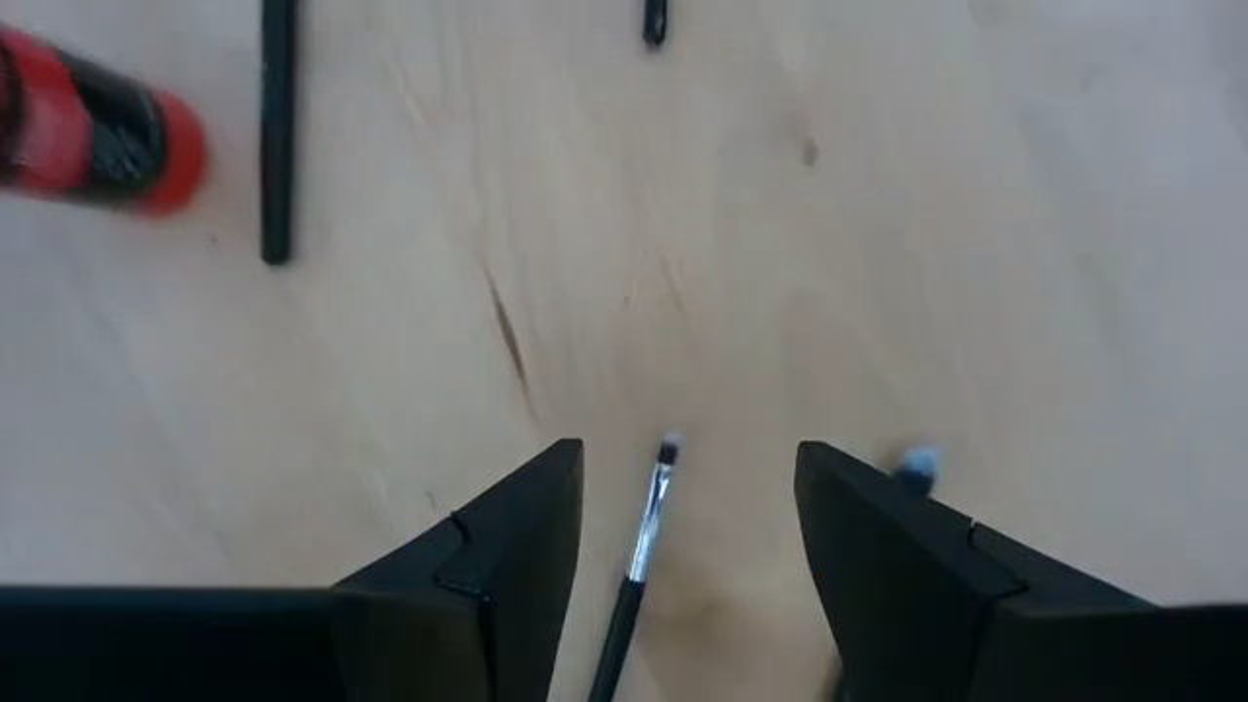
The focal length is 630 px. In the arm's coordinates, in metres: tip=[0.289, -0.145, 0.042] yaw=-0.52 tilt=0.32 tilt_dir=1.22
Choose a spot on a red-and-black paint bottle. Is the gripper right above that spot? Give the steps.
Red-and-black paint bottle: at (102, 137)
Where the gripper would land: (681, 424)
Error right in the image ≈ -0.124 m
Error up in the image ≈ 0.066 m
Image right, in the arm's axes = (cos(yaw), sin(yaw)) = (cos(-0.52), sin(-0.52)) = (0.868, -0.497)
Image up, in the arm's axes = (-sin(yaw), cos(yaw)) = (0.497, 0.868)
Move = error right × image right + error up × image up = -0.124 × (0.868, -0.497) + 0.066 × (0.497, 0.868) = (-0.075, 0.119) m
New position = tip + move = (0.289, -0.145) + (-0.075, 0.119) = (0.214, -0.026) m
Length of the move = √((-0.075)² + 0.119²) = 0.141 m
Lined up (within 0.02 m)? 0.141 ≥ 0.02, so no
